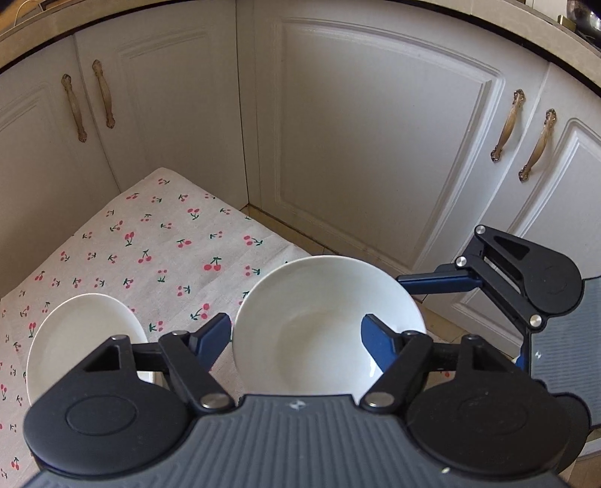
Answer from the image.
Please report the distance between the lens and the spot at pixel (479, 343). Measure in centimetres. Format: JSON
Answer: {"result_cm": 8.3}
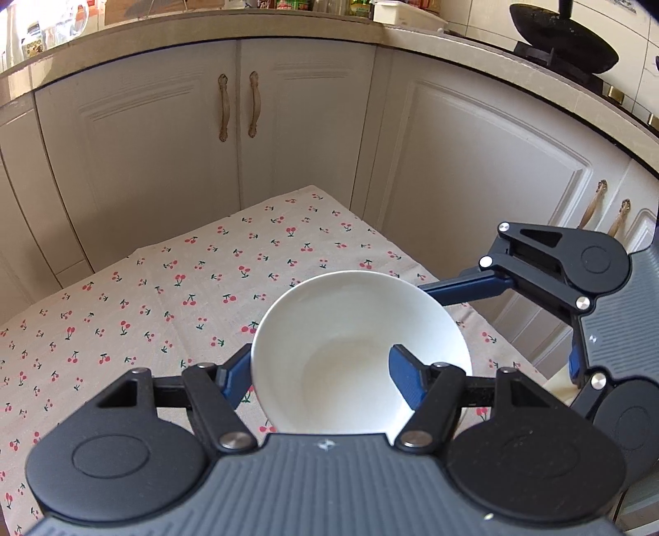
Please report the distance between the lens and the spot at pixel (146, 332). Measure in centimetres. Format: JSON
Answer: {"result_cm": 26.4}
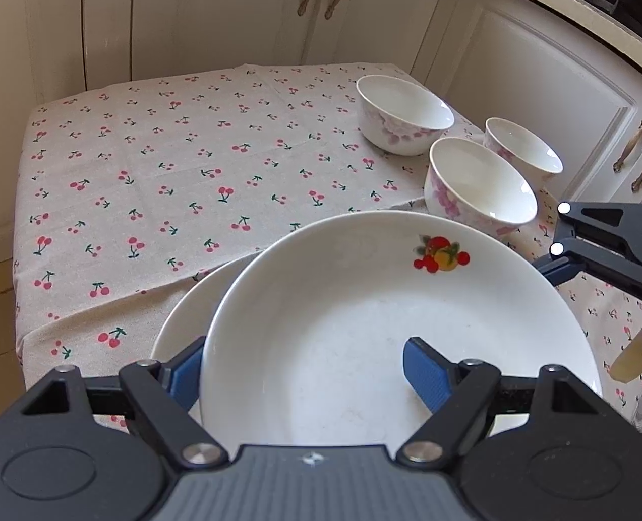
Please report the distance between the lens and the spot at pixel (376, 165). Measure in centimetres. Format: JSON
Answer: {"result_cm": 36.3}
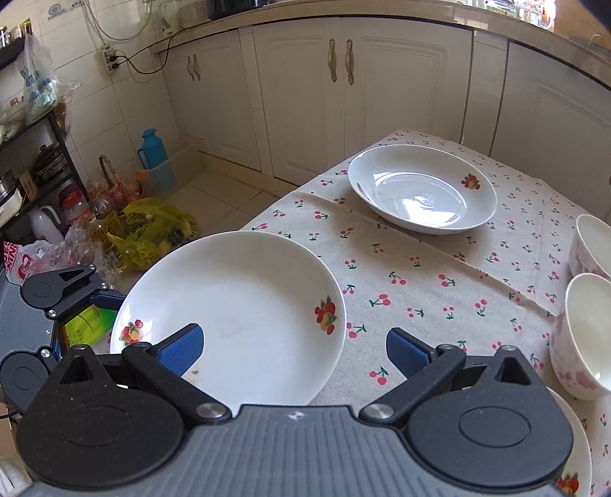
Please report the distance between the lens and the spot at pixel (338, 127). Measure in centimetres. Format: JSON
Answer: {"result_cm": 84.0}
